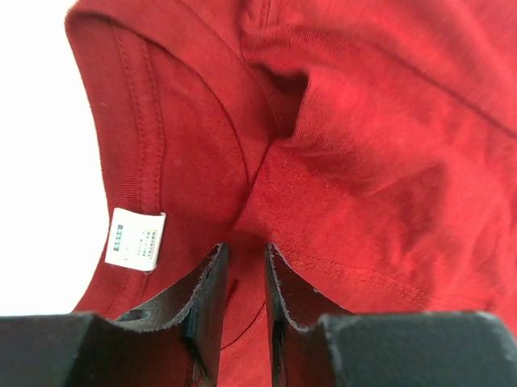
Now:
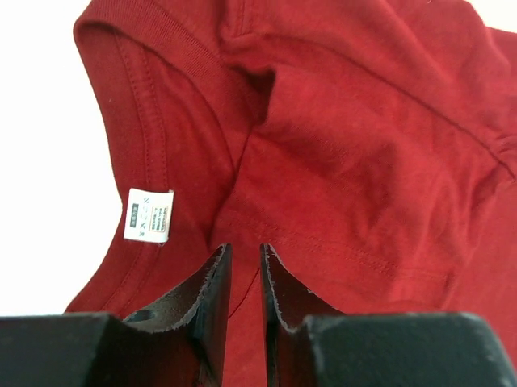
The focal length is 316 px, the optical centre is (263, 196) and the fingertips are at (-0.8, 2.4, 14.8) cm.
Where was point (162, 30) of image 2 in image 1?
[172, 20]
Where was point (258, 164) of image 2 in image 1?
[277, 179]
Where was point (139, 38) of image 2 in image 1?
[142, 30]
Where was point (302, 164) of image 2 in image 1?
[331, 180]
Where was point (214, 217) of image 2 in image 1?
[219, 240]
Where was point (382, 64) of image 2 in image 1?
[435, 63]
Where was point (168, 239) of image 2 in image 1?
[156, 267]
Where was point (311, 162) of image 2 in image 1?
[342, 179]
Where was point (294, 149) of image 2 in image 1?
[323, 164]
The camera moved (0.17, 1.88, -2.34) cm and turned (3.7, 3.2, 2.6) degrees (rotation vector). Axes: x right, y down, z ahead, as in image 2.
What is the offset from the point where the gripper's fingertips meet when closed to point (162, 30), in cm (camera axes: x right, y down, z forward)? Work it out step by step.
Match in image 1: (172, 20)
Lens distortion: small
With the camera's turn undone = (172, 20) rotated by (-3.7, -3.2, -2.6) degrees = (149, 48)
Parallax in y = 48 - 30 = 18 px
Pixels from centre = 48 - 196 = -148 px
Depth = (focal length * move down - pixels from centre * move ahead) / parallax = (316 * 1.88 - (-148) * (-2.34)) / 18 = (594.08 - 346.32) / 18 = 247.76 / 18 = 13.8 cm
Right of the camera = (x - centre x) * depth / focal length = (162 - 263) * 13.8 / 316 = -4.4 cm
Down from the camera = (y - centre y) * depth / focal length = (30 - 196) * 13.8 / 316 = -7.2 cm
From the fingertips = (right, down, depth) - fingertips = (-4.4, -7.2, 13.8) - (-0.8, 2.4, 14.8) = (-3.6, -9.6, -1.0) cm
Between the fingers? no
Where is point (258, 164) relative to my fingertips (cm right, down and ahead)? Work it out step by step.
Match in image 1: (277, 179)
Lens distortion: small
With the camera's turn undone = (277, 179) rotated by (-3.7, -3.2, -2.6) degrees = (259, 199)
Parallax in y = 199 - 164 = 35 px
Pixels from centre = 199 - 196 = 3 px
Depth = (focal length * move down - pixels from centre * move ahead) / parallax = (316 * 1.88 - 3 * (-2.34)) / 35 = (594.08 - (-7.02)) / 35 = 601.1 / 35 = 17.2 cm
Right of the camera = (x - centre x) * depth / focal length = (258 - 263) * 17.2 / 316 = -0.3 cm
Down from the camera = (y - centre y) * depth / focal length = (164 - 196) * 17.2 / 316 = -1.7 cm
From the fingertips = (right, down, depth) - fingertips = (-0.3, -1.7, 17.2) - (-0.8, 2.4, 14.8) = (0.5, -4.1, 2.4) cm
Between the fingers? no
